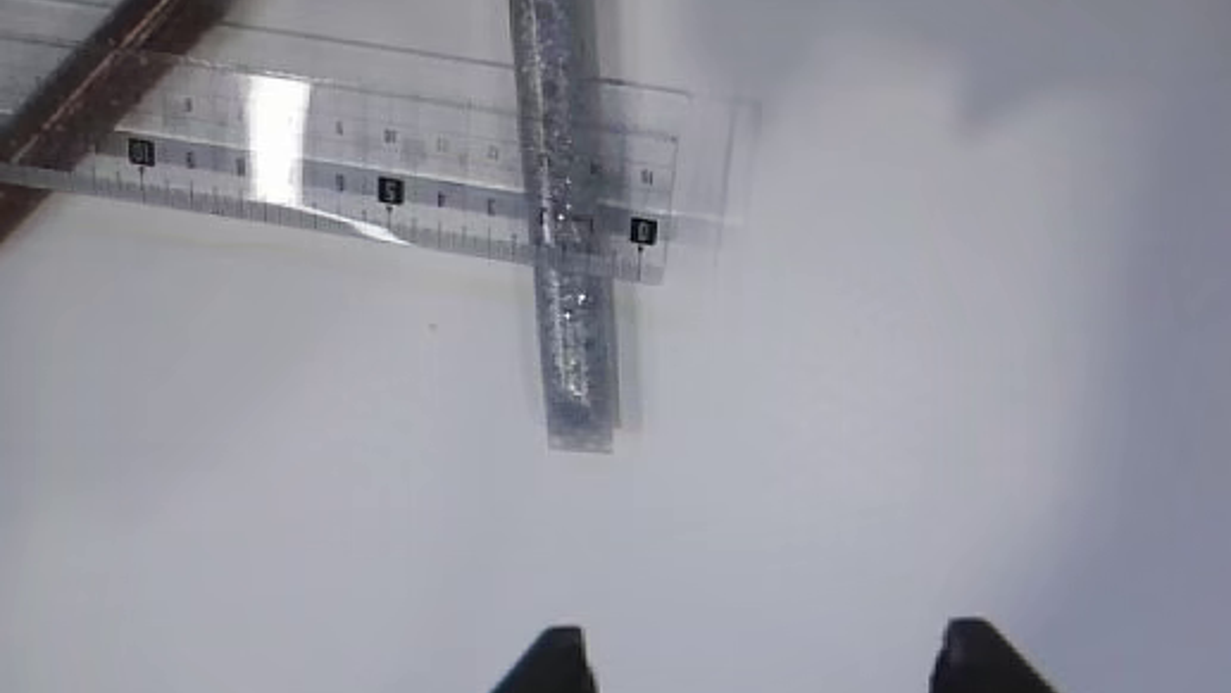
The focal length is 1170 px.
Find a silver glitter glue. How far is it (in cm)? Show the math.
Location: (563, 198)
Opposite edges: (525, 171), (601, 164)
Size in the image = sqrt((601 - 525)**2 + (171 - 164)**2) = 76 px
Physical size ~ 1.5 cm
Depth = focal length * physical size / size in the image = 1170 * 1.5 / 76 = 23.1 cm
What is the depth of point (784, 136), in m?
0.231
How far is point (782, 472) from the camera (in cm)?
25.6
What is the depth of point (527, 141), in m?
0.226
